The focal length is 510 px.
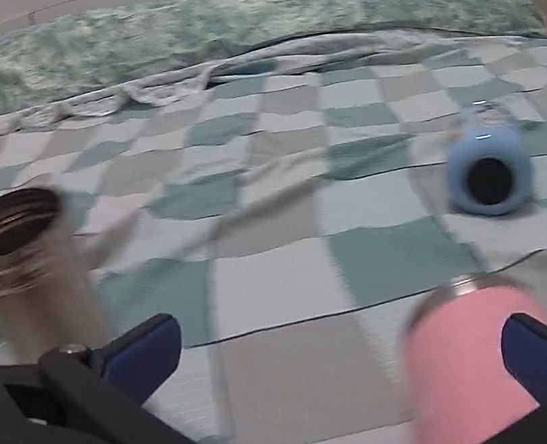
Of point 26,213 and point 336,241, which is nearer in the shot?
point 26,213

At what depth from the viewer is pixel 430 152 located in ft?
1.778

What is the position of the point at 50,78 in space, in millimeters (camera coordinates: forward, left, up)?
(1085, 541, 328)

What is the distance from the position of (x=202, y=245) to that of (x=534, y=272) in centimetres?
28.4

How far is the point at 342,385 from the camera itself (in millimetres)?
291

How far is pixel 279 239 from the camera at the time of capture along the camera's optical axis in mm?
450

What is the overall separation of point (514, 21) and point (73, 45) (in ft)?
3.521

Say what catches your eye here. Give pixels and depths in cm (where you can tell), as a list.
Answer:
- pink cup (471, 364)
- steel cup (29, 270): 20.9 cm
- light blue cup (489, 169): 40.2 cm

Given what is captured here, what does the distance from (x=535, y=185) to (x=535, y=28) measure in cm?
80.9

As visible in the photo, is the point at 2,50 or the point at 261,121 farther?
the point at 2,50

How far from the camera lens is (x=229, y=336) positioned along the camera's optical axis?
349 millimetres

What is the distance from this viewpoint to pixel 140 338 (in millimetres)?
126

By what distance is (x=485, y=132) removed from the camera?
40.6cm

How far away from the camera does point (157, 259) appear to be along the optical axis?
0.437 metres

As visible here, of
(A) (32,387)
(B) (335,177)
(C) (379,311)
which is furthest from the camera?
(B) (335,177)

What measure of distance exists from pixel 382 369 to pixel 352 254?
131 mm

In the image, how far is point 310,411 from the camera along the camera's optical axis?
0.278 metres

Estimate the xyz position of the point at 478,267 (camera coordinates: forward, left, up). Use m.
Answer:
(0.356, -0.152, -0.036)
